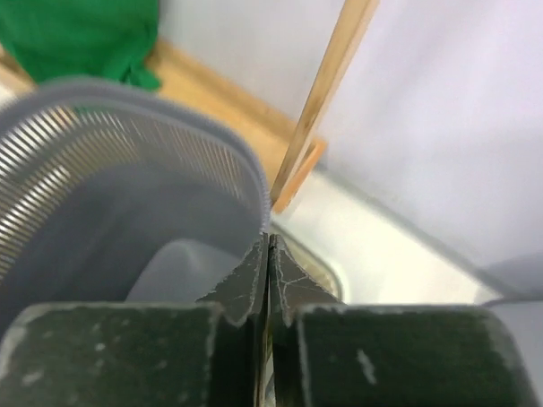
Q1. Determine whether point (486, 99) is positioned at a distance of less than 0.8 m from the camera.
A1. Yes

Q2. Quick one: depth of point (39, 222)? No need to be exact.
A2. 0.31 m

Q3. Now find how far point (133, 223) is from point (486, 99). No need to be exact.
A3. 0.45 m

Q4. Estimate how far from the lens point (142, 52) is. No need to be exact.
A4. 0.64 m

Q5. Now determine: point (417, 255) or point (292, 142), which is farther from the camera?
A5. Point (417, 255)

